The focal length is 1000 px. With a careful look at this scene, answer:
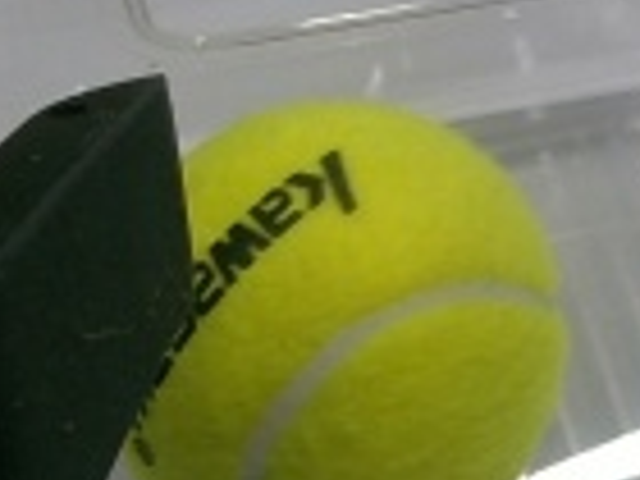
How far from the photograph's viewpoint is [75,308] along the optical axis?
0.279ft

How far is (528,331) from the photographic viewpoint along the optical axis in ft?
0.433

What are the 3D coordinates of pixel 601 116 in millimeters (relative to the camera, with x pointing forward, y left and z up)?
(206, -60, 26)

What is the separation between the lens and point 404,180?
0.129m

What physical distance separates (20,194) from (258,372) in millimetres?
49

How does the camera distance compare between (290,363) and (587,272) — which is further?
(587,272)

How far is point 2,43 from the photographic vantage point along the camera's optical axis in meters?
0.182

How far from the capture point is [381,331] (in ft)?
0.404

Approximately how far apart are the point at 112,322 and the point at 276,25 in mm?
142

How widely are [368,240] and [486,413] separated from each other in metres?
0.029

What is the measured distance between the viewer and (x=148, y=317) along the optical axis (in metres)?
0.097

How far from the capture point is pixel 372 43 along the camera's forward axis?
0.713ft

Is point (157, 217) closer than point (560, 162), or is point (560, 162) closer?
point (157, 217)

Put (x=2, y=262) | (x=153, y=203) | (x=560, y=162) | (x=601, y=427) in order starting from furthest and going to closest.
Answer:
(x=560, y=162) > (x=601, y=427) > (x=153, y=203) > (x=2, y=262)

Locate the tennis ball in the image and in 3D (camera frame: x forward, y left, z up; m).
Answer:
(358, 340), at (0.123, -0.005, -0.012)

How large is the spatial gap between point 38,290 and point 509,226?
70mm

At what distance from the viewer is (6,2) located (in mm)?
171

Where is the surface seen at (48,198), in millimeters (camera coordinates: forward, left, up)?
(83, 21, 3)
